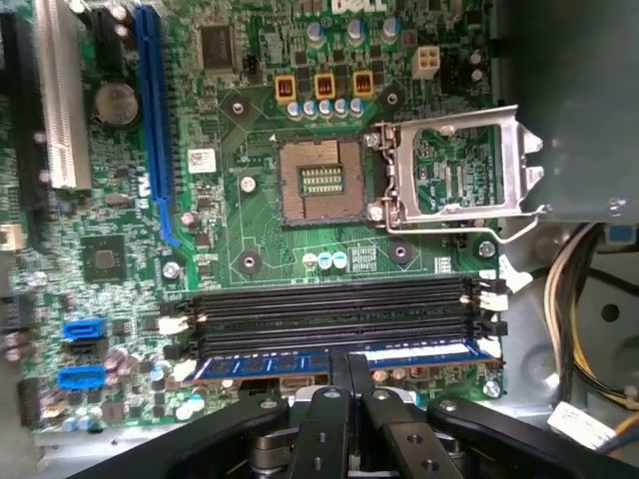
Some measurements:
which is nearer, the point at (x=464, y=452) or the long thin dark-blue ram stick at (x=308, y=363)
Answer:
Between the point at (x=464, y=452) and the long thin dark-blue ram stick at (x=308, y=363), the one more in the foreground is the point at (x=464, y=452).
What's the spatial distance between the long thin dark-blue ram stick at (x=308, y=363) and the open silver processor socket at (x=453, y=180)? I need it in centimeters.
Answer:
The 3D distance between the long thin dark-blue ram stick at (x=308, y=363) and the open silver processor socket at (x=453, y=180) comes to 11.4 centimeters.
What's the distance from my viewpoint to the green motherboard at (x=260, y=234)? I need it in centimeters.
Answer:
The range from the camera to the green motherboard at (x=260, y=234) is 19.6 centimeters.
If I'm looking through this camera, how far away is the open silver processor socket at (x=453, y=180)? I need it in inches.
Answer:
In this image, the depth of the open silver processor socket at (x=453, y=180) is roughly 7.7 inches.
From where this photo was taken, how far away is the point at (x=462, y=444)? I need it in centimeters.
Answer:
The point at (x=462, y=444) is at a depth of 10.0 centimeters.
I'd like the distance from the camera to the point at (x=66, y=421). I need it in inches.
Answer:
From the lens, the point at (x=66, y=421) is about 7.8 inches away.
